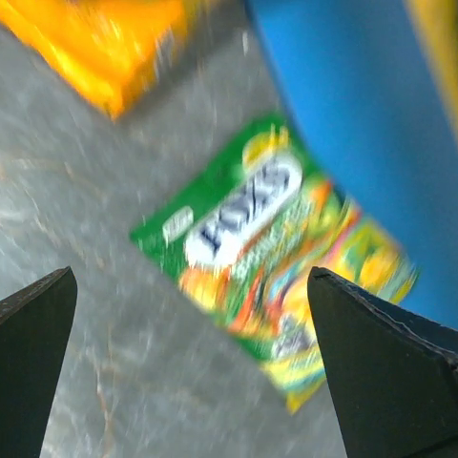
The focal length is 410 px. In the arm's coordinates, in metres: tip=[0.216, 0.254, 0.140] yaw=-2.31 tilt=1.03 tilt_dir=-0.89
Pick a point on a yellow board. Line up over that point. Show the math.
Yellow board: at (446, 32)
Where the gripper would land: (145, 278)
Gap right in the image: about 0.108 m
Gap up in the image: about 0.103 m
Image right, in the arm's axes = (cos(yaw), sin(yaw)) = (cos(-2.31), sin(-2.31)) = (-0.674, -0.739)
Image up, in the arm's axes = (-sin(yaw), cos(yaw)) = (0.739, -0.674)
Move = gap right * image right + gap up * image up = 0.108 * (-0.674, -0.739) + 0.103 * (0.739, -0.674) = (0.003, -0.149) m
New position = tip + move = (0.216, 0.254) + (0.003, -0.149) = (0.219, 0.105) m
Distance to move = sqrt(0.003^2 + (-0.149)^2) = 0.149 m
Lined up already (within 0.02 m)? 0.149 >= 0.02, so no
